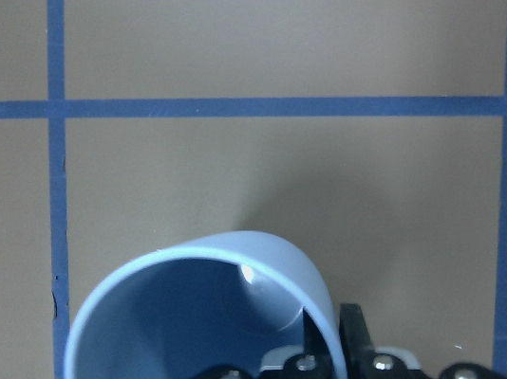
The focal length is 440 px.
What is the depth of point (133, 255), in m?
0.243
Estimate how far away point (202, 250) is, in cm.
13.6
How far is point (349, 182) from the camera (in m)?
0.228
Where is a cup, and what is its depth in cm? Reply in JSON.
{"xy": [224, 297], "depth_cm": 23.1}
